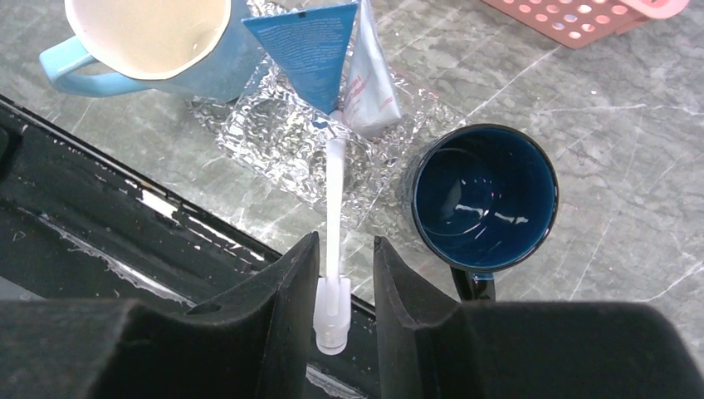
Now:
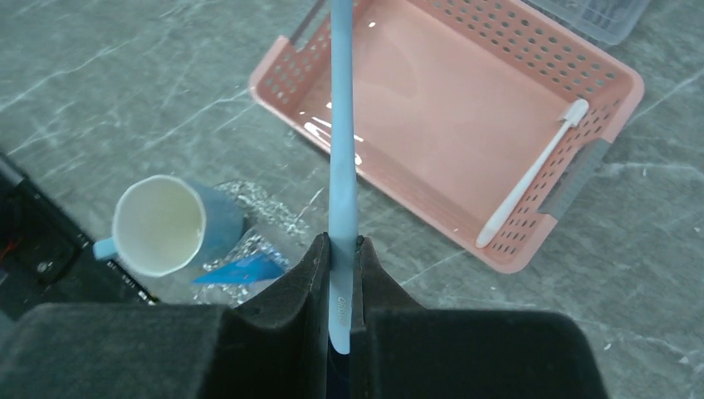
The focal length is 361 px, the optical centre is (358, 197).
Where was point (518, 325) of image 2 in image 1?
on the gripper
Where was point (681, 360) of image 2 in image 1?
out of view
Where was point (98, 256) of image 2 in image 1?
[52, 74]
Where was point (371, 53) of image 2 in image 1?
out of view
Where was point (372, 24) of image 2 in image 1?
out of view
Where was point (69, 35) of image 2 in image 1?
out of view
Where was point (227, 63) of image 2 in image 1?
out of view
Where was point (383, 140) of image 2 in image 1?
out of view
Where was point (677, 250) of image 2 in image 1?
out of view
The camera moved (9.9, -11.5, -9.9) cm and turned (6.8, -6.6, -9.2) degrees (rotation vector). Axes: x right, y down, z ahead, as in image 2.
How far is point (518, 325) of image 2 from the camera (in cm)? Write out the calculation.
Same point in image 1: it moves with the camera, so can't triangulate
Estimated depth ≈ 3.2 cm
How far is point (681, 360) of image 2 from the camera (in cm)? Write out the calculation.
Same point in image 1: out of view, so can't triangulate
Estimated depth ≈ 36.4 cm
